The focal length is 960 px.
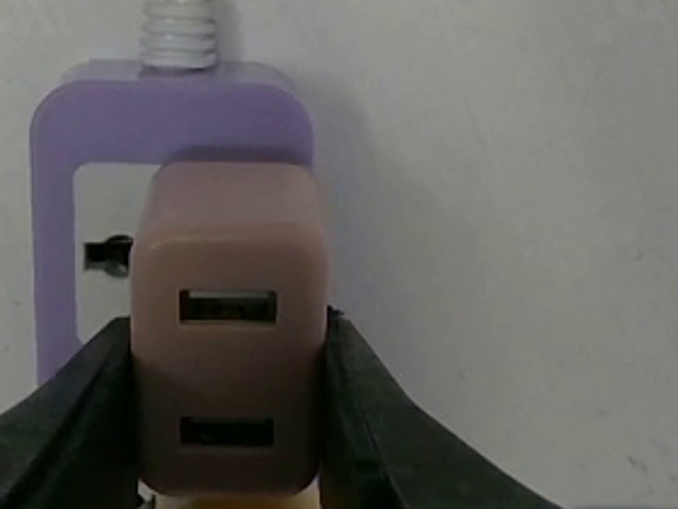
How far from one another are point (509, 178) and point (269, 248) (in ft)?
0.30

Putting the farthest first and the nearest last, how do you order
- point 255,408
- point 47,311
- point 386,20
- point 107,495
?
point 386,20
point 47,311
point 255,408
point 107,495

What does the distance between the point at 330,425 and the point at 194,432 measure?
1.6 cm

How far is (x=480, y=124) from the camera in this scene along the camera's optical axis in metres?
0.20

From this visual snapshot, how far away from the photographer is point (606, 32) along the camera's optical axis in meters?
0.19

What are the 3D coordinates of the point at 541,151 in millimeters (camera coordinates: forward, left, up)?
(200, -42, 21)

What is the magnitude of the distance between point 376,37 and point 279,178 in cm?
5.8

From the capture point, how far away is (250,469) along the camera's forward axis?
0.09 m

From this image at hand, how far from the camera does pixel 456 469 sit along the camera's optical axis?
0.288 feet

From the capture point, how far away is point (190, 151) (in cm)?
15.9

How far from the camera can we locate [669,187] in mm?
206

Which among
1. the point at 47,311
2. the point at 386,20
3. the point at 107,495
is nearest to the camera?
the point at 107,495

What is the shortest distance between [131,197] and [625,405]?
12.4 cm

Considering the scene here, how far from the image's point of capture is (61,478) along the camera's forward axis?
8.2 centimetres

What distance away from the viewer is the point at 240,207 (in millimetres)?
128

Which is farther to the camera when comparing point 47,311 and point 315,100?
point 315,100

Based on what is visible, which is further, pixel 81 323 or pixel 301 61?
pixel 301 61

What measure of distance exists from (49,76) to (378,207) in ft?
0.23

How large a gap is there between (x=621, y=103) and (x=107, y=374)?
13.0 cm

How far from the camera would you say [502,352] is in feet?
0.70

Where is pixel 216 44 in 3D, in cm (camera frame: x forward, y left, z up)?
(17.9, 2.3, 4.0)

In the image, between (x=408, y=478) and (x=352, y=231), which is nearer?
(x=408, y=478)

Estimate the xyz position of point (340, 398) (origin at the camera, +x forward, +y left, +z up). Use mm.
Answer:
(109, 0, -16)
